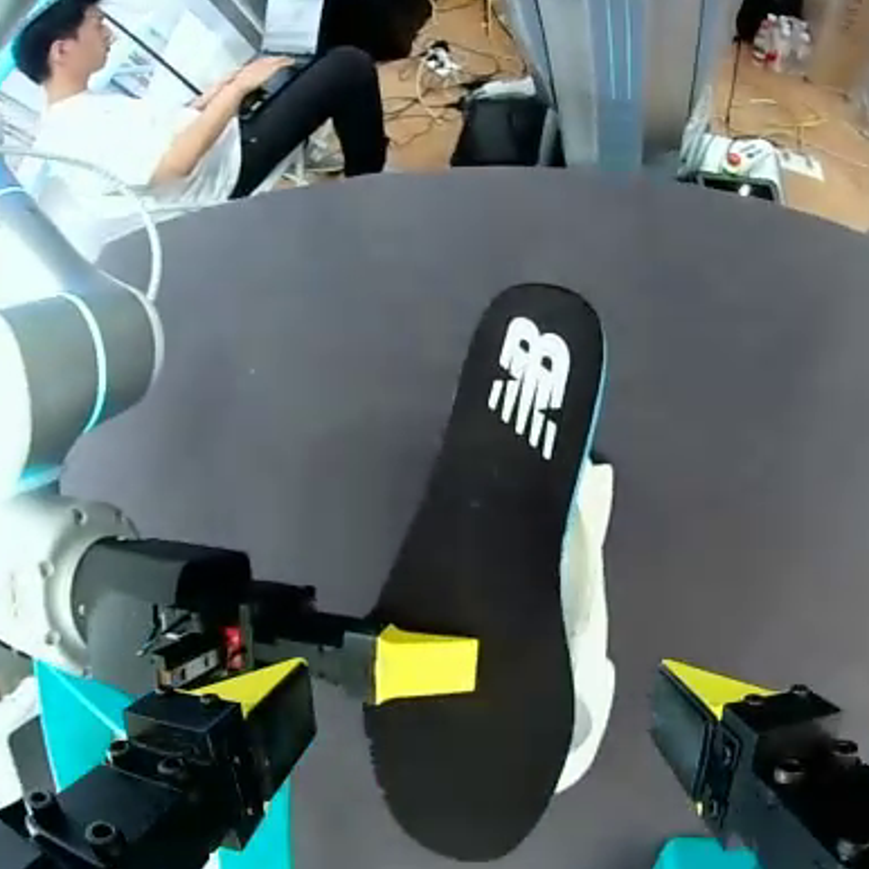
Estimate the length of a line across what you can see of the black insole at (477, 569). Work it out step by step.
True size ~ 6.5 cm
Edges: (394, 562), (560, 577)
Size in pixels = sqrt((560 - 394)**2 + (577 - 562)**2) = 167 px
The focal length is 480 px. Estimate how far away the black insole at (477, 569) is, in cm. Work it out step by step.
Distance from the camera = focal length * true size / size in pixels = 480 * 6.5 / 167 = 18.7 cm
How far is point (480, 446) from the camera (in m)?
0.187
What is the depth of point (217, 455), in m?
0.480
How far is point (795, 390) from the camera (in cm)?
35.2
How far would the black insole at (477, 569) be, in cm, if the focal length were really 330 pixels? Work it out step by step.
Distance from the camera = focal length * true size / size in pixels = 330 * 6.5 / 167 = 12.8 cm
